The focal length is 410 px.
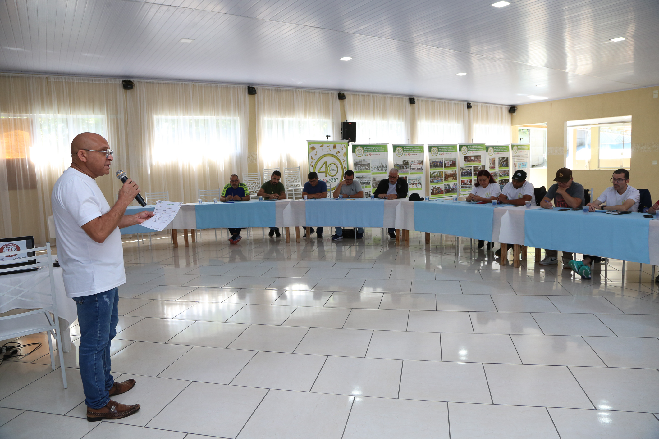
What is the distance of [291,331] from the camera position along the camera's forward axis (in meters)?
3.25

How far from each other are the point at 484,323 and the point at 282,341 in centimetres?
158

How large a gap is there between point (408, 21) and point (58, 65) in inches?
229

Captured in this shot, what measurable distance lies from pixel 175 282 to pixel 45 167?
4681mm

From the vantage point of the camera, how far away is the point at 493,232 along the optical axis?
5035 mm

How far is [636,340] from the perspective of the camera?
287cm

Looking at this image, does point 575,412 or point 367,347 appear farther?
point 367,347

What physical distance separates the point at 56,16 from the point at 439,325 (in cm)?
536

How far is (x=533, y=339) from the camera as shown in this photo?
2920 mm

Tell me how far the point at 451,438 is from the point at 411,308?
69.4 inches

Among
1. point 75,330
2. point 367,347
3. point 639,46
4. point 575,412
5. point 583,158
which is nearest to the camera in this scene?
point 575,412

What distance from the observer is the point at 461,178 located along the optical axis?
37.3 ft

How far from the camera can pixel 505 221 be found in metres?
4.86

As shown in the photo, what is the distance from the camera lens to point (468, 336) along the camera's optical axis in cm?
301

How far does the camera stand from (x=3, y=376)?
272cm

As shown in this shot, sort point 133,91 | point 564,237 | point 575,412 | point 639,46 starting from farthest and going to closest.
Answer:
point 133,91 > point 639,46 > point 564,237 > point 575,412

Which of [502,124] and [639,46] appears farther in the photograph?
[502,124]

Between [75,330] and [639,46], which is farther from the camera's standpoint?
[639,46]

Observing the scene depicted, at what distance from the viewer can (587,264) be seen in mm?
4523

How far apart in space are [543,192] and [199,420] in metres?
5.14

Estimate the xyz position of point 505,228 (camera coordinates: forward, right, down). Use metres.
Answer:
(4.87, 2.09, 0.11)

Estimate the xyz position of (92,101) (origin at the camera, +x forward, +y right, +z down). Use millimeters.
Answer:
(7859, -4551, -2267)

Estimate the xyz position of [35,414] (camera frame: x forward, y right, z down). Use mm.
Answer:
(2268, -1628, 1077)
